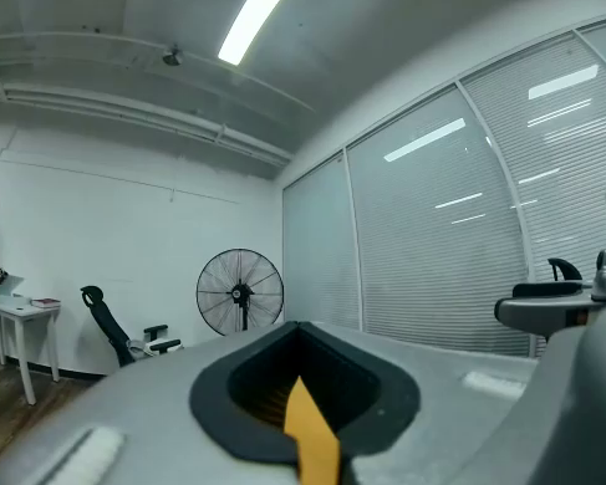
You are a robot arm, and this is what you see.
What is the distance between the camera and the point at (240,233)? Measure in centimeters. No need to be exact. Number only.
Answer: 215
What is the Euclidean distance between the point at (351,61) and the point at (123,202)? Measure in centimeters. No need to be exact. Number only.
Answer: 281
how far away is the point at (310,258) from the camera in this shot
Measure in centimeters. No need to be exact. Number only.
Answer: 184
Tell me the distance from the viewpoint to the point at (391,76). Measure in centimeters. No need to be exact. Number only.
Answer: 116
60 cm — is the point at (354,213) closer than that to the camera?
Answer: no
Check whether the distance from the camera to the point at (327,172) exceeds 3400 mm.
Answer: no
